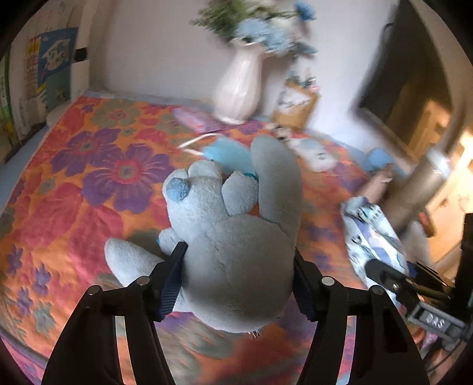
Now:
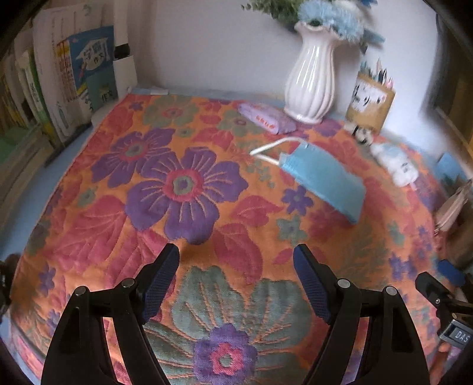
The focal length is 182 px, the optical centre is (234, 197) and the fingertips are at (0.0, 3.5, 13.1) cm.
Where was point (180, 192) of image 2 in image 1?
[125, 177]
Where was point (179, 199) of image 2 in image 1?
[124, 182]
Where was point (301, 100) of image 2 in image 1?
[229, 105]
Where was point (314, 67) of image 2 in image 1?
[242, 76]
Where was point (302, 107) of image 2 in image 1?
[230, 111]
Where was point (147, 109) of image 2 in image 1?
[97, 111]
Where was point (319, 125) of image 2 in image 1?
[243, 126]
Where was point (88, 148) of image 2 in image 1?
[45, 144]
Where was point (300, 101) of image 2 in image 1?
[228, 105]
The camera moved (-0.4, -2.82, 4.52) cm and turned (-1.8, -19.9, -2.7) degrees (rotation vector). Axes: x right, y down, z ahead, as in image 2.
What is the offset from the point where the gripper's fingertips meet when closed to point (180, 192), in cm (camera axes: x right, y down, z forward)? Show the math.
Same point in image 1: (125, 177)
Lens distortion: too large to triangulate
Depth ≈ 16.0 cm
Right of the camera ≈ -4.9 cm
Down from the camera ≈ -0.5 cm
From the fingertips = (right, down, depth) - fingertips = (-4.9, -0.5, 16.0) - (0.0, 3.5, 13.1) = (-4.9, -4.0, 2.9) cm
Between the fingers? no
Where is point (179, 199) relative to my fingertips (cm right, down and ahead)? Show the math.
Same point in image 1: (124, 182)
Lens distortion: too large to triangulate
Depth ≈ 15.6 cm
Right of the camera ≈ -4.9 cm
Down from the camera ≈ 0.2 cm
From the fingertips = (right, down, depth) - fingertips = (-4.9, 0.2, 15.6) - (0.0, 3.5, 13.1) = (-4.9, -3.3, 2.5) cm
Between the fingers? no
